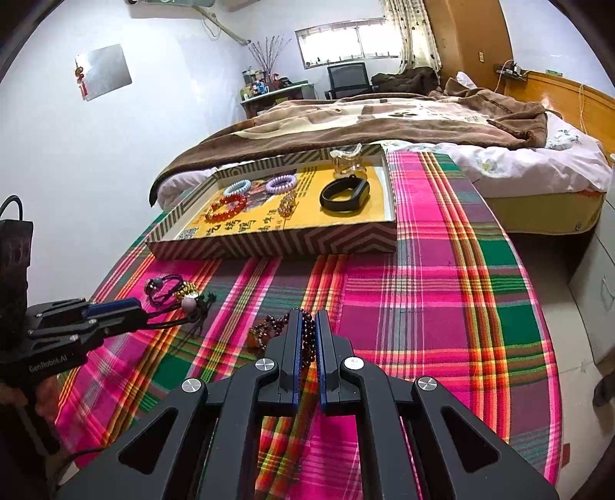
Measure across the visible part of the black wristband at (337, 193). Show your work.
Actual span ≈ 6.0 cm
Edges: (320, 193), (369, 193)
Apparent span = 369 - 320 = 49 px
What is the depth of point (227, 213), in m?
0.33
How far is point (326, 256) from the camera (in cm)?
22.4
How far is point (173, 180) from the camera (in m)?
0.74
